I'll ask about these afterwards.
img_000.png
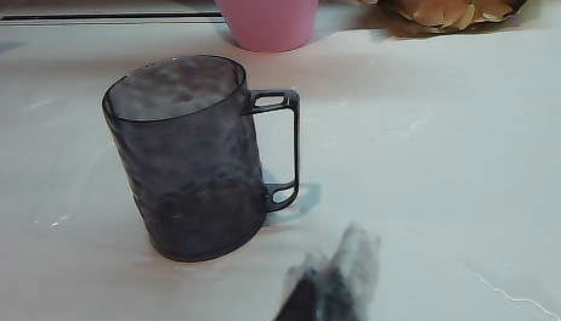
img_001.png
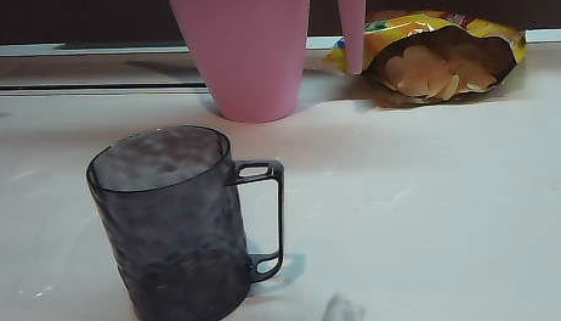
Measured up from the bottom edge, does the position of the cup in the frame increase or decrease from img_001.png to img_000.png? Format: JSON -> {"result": "increase"}
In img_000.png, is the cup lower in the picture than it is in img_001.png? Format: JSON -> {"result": "no"}
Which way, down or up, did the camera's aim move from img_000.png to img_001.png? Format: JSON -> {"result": "up"}
